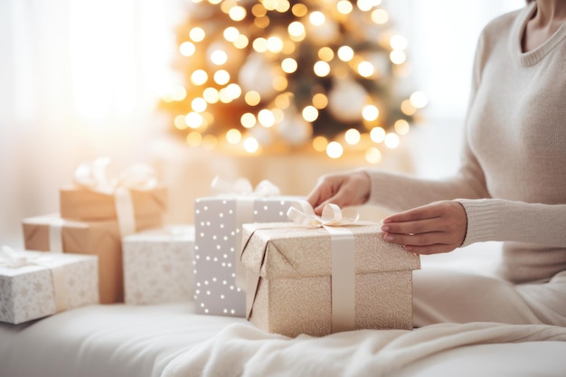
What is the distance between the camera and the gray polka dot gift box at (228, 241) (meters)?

1.378 meters or so.

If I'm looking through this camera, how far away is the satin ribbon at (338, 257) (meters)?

It's about 1.145 meters away.

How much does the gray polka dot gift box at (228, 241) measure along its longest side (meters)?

About 0.204 meters, I think.

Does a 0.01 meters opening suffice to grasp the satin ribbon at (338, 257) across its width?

no

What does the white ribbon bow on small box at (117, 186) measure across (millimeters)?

Somewhere near 113 millimeters.

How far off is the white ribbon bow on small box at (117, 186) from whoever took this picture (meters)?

Roughly 1.592 meters.

